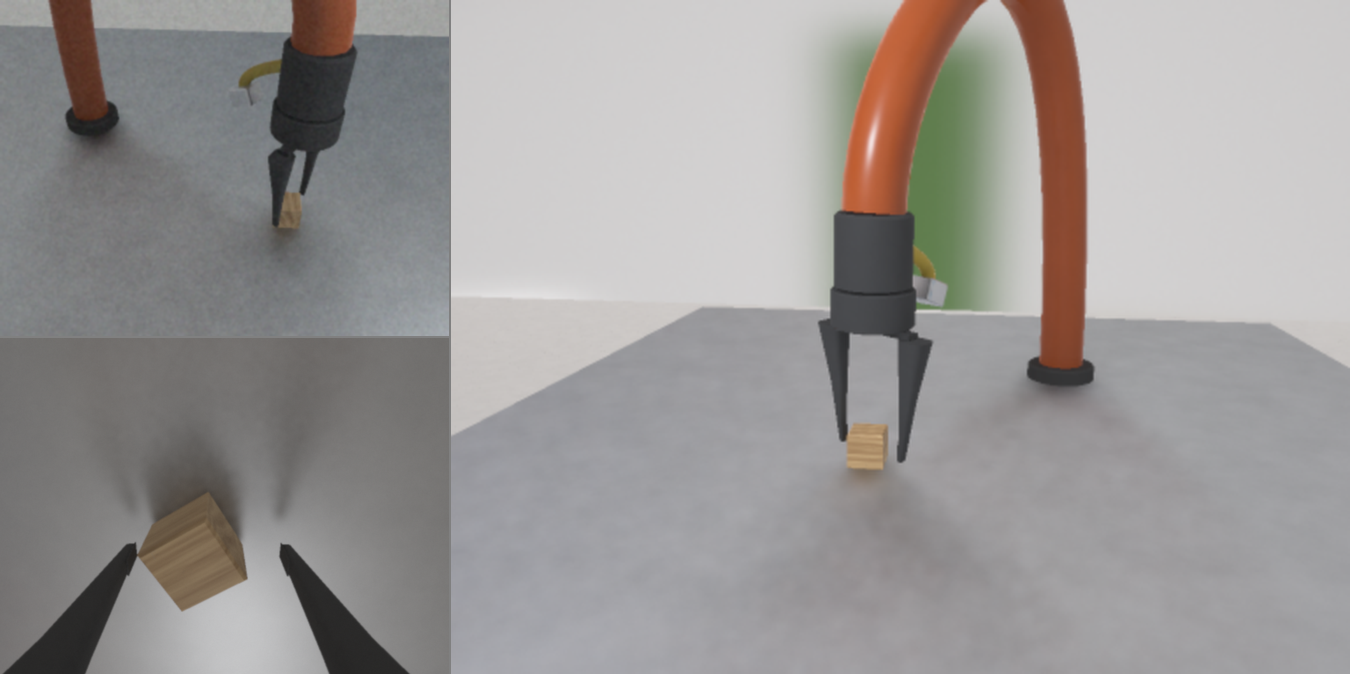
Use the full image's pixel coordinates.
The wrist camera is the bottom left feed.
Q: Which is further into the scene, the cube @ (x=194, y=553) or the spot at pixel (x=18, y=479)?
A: the spot at pixel (x=18, y=479)
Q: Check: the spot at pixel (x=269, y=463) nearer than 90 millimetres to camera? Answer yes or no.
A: no
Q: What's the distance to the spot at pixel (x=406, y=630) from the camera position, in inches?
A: around 7.4 inches
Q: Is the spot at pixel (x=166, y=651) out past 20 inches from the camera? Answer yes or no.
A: no
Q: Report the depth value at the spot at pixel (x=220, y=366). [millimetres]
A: around 135 millimetres
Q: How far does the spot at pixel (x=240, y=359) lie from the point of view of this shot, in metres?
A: around 0.134 metres
